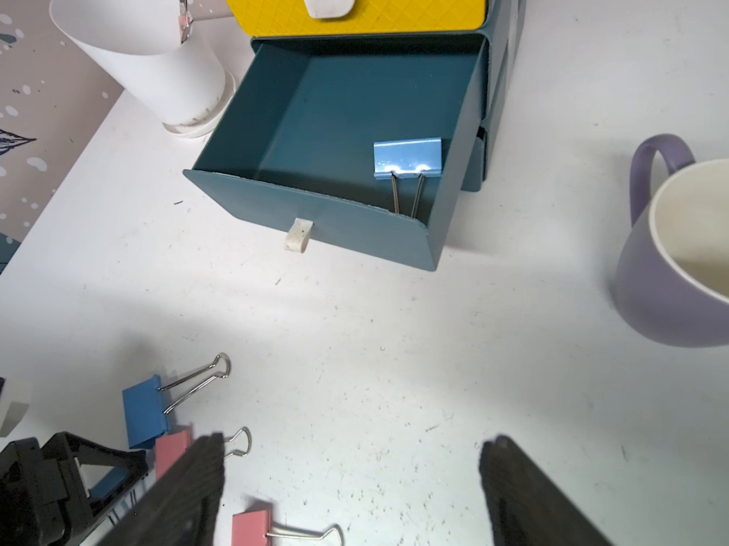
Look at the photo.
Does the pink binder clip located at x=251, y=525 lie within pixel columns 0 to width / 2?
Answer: yes
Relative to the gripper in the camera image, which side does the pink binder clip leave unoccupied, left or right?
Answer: right
